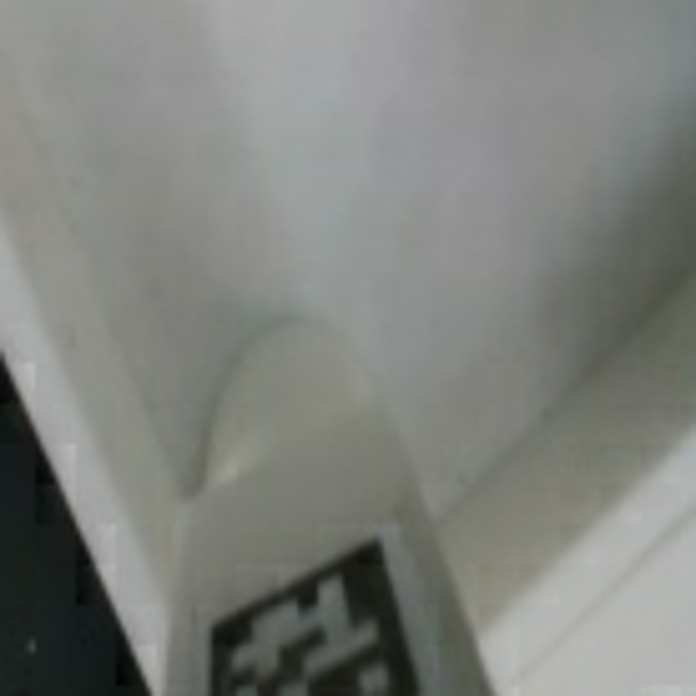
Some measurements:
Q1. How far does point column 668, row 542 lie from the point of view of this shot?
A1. Approx. 12.5 cm

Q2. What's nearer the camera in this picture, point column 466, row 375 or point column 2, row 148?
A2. Point column 2, row 148

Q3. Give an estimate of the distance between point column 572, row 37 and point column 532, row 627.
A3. Approx. 5.5 cm

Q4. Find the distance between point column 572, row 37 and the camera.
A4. Approx. 13.7 cm

